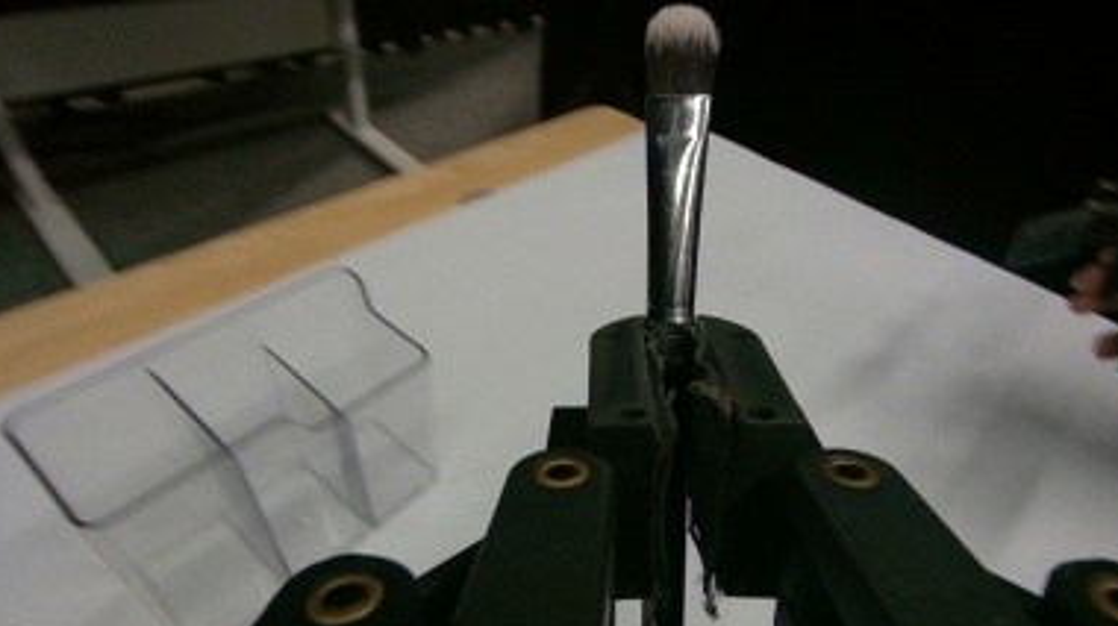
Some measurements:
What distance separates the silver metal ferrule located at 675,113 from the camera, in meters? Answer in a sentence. In this image, the depth of the silver metal ferrule located at 675,113 is roughly 0.090 m.
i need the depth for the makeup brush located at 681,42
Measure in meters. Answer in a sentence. Measured from the camera, the makeup brush located at 681,42 is 0.088 m away.
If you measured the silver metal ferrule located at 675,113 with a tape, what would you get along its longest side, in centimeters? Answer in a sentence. The estimate for the length of the silver metal ferrule located at 675,113 is 3.3 cm.
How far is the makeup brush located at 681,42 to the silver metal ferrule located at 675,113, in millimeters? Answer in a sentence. The straight-line distance between the makeup brush located at 681,42 and the silver metal ferrule located at 675,113 is 9 mm.
